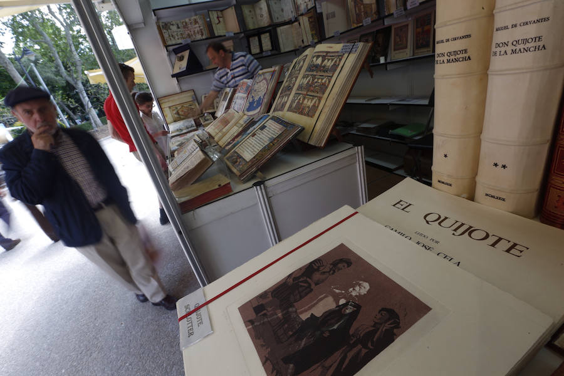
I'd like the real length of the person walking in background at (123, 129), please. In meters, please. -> about 1.53 m
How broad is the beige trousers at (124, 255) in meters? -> about 0.39 m
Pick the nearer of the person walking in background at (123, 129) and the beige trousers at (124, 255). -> the beige trousers
